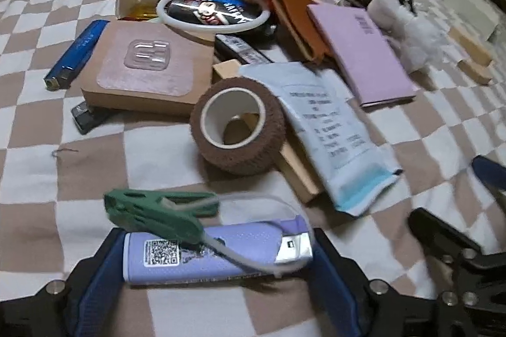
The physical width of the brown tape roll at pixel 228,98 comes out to 44mm.
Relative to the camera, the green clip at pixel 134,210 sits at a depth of 109mm.
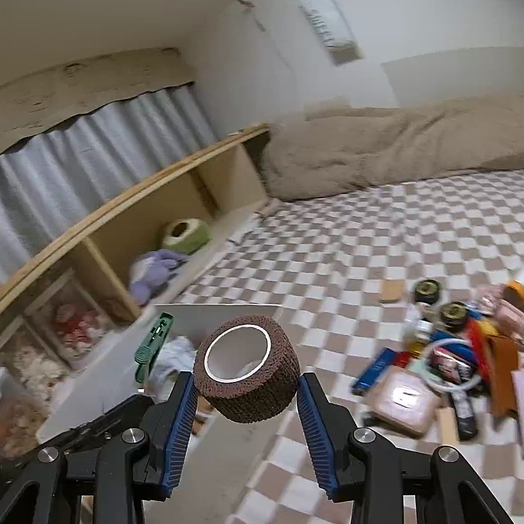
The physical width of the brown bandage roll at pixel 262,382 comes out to 38mm.
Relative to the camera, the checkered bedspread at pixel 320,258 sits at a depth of 634mm.
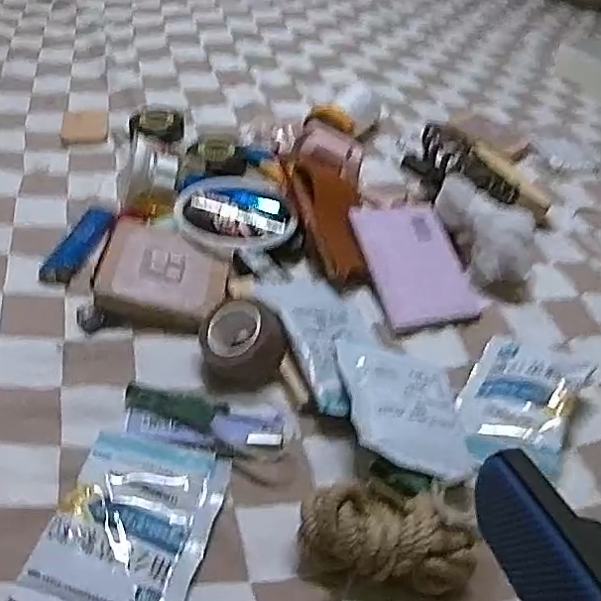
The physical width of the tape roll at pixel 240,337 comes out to 44mm.
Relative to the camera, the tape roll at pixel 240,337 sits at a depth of 317mm.
